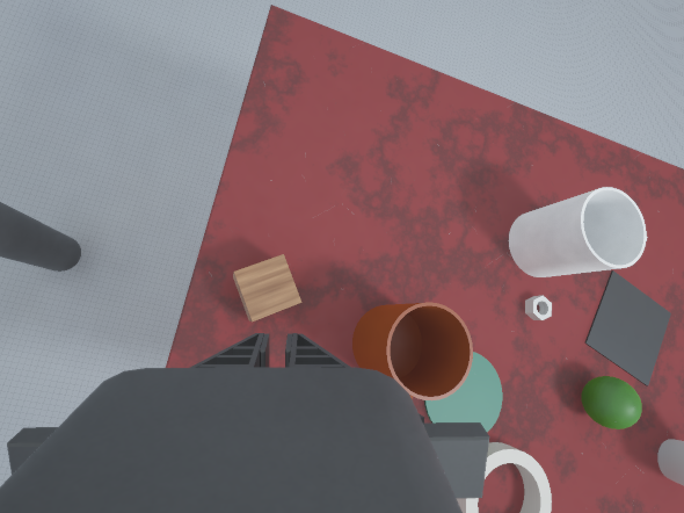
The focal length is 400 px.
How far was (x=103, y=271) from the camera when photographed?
1.001 m

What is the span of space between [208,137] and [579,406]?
1054 millimetres

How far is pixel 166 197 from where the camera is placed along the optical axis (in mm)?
1068

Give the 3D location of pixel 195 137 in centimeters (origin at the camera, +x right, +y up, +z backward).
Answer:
(-41.2, 33.4, -111.2)

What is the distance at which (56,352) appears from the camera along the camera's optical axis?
948 mm

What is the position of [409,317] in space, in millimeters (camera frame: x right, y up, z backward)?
(73, -66, -436)

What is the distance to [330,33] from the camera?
0.462 metres

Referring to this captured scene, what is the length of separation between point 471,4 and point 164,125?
3.853ft

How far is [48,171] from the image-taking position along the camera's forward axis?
996 millimetres

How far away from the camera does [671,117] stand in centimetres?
167.4

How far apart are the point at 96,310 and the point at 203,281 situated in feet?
2.540

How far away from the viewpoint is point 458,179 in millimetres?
483

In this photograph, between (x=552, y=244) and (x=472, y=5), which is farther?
(x=472, y=5)

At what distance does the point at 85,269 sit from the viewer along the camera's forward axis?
990 mm

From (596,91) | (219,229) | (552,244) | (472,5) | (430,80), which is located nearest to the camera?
(219,229)

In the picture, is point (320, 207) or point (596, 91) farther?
point (596, 91)

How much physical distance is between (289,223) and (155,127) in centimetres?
87.1
